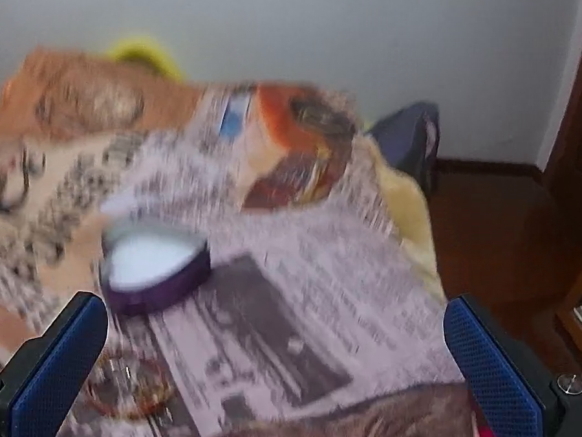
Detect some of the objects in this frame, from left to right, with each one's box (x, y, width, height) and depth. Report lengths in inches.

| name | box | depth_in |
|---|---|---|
| purple heart-shaped box | [100, 219, 111, 98] | 13.0 |
| yellow round object | [104, 36, 80, 46] | 56.7 |
| dark blue bag | [370, 102, 70, 94] | 57.8 |

